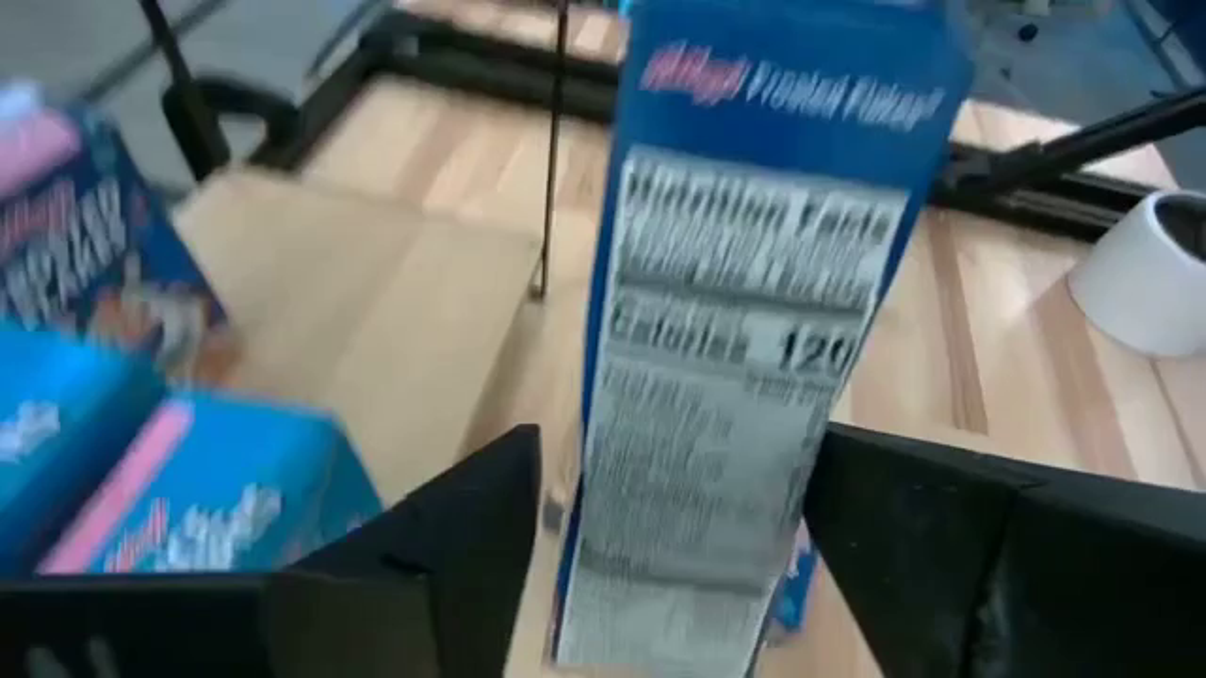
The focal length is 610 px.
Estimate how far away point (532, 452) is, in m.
0.10
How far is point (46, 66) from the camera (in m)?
1.78
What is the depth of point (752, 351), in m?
0.09
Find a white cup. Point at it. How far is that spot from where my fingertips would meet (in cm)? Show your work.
Where the fingertips would meet: at (664, 451), depth ≈ 11.0 cm
White cup: at (1150, 274), depth ≈ 41.1 cm
Ahead = object depth - fingertip depth = 41.1 - 11.0 = 30.1 cm
Right of the fingertips ≈ 36.0 cm
Down from the fingertips ≈ -6.7 cm
Total distance = √(ahead² + right² + down²) = √(30.1² + 36.0² + (-6.7)²) = 47.4 cm
